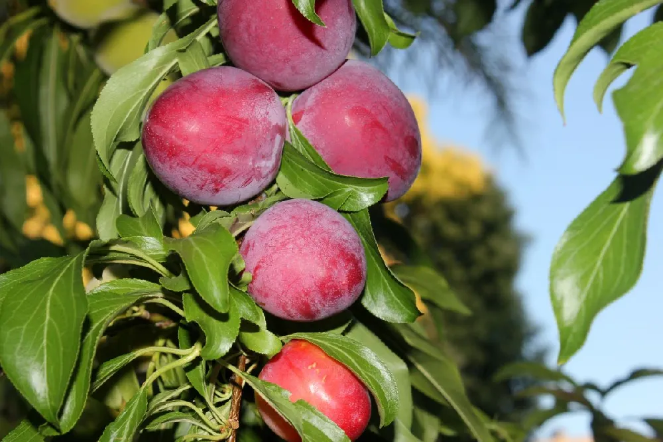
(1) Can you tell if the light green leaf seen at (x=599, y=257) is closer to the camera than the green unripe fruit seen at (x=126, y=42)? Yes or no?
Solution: yes
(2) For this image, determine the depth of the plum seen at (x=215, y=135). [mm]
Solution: 336
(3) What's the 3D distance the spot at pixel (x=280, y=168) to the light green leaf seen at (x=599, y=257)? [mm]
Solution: 119
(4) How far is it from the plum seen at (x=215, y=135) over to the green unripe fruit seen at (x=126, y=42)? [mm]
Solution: 206
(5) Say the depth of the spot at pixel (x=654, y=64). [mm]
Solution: 329
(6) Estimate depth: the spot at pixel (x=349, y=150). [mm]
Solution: 358
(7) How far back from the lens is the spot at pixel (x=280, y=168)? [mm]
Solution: 354
